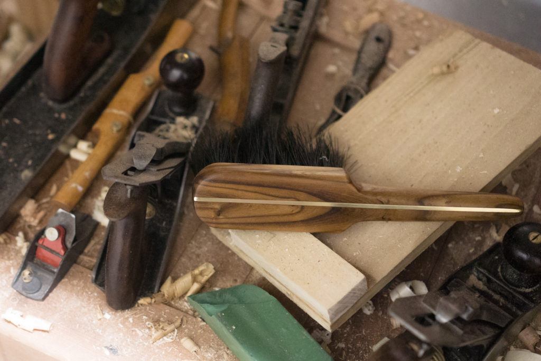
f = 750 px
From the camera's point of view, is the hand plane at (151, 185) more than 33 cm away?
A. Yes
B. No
A. Yes
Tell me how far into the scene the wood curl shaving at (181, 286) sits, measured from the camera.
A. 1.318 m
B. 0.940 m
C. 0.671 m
C. 0.671 m
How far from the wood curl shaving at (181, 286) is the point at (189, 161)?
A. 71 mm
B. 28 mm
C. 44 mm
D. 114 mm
D. 114 mm
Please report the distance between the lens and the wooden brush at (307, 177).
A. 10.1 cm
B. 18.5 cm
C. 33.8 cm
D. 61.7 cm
D. 61.7 cm
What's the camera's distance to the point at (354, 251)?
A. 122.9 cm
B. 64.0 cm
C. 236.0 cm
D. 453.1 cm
B. 64.0 cm
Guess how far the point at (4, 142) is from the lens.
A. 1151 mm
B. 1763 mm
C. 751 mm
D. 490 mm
C. 751 mm
